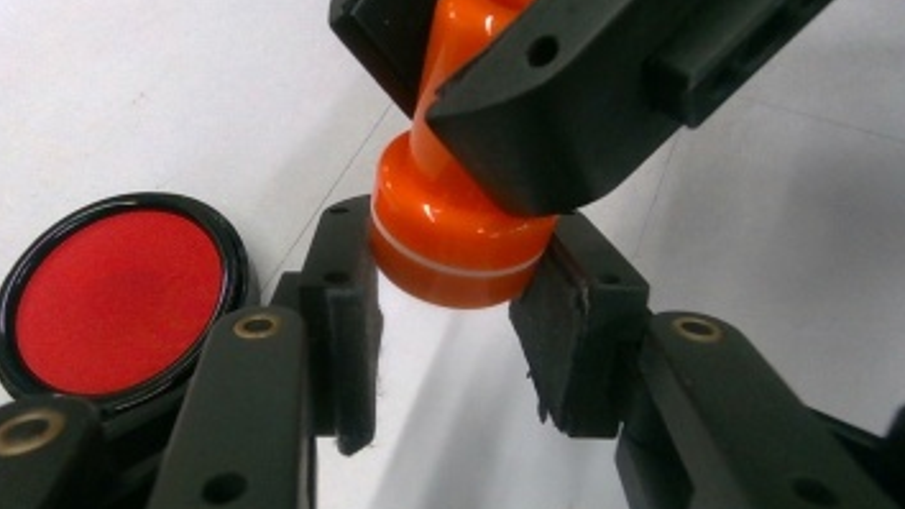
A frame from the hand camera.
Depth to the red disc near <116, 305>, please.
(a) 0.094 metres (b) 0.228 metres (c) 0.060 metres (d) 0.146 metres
d

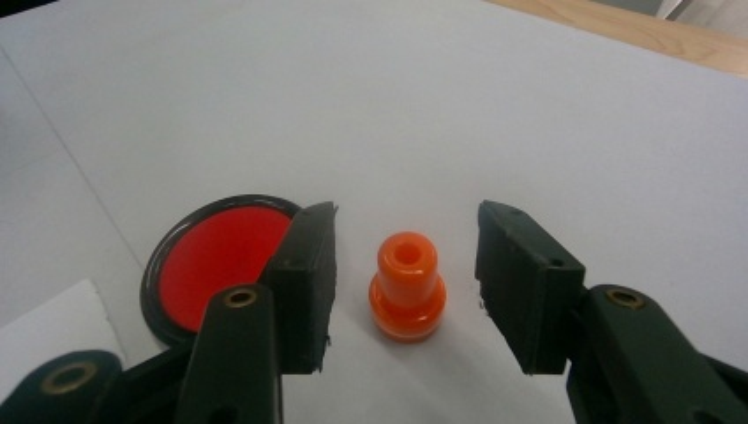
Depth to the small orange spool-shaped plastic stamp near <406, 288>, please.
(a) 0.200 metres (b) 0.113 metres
b

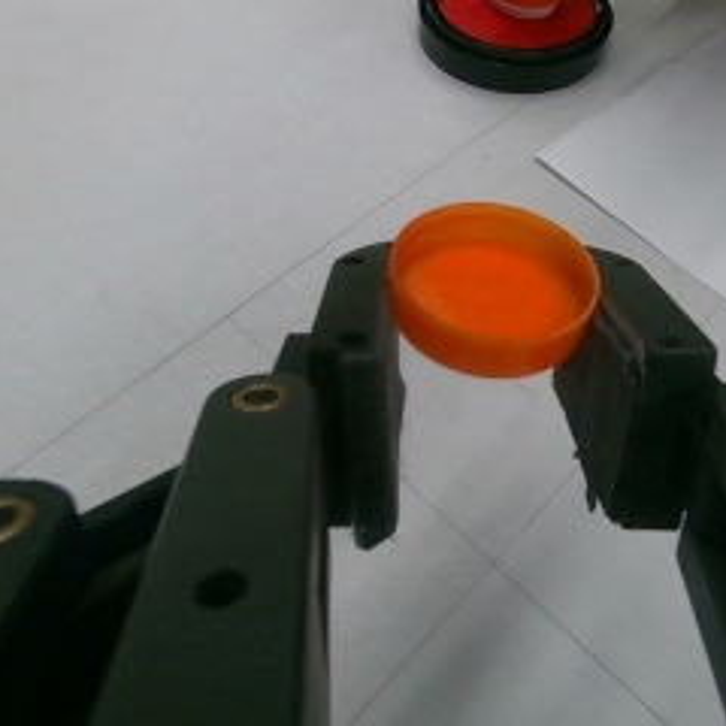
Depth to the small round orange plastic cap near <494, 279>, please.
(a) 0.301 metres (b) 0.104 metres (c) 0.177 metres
b

